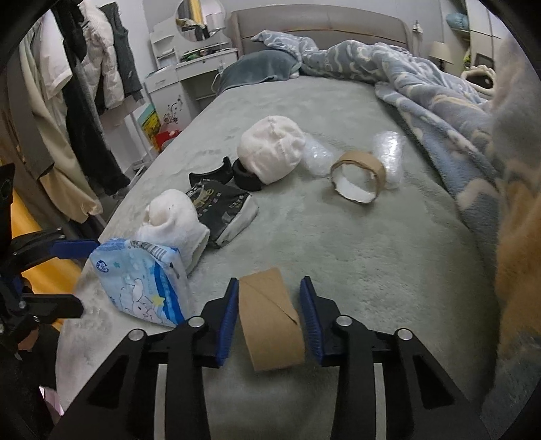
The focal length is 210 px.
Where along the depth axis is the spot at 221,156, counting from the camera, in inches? 10.8 in
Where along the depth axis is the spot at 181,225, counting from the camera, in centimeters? 12.2 cm
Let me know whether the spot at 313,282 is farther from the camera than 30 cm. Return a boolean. false
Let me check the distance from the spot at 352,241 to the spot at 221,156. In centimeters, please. 21.2 cm
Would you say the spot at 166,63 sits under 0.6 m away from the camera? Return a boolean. false
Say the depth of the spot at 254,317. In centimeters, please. 7.8 cm
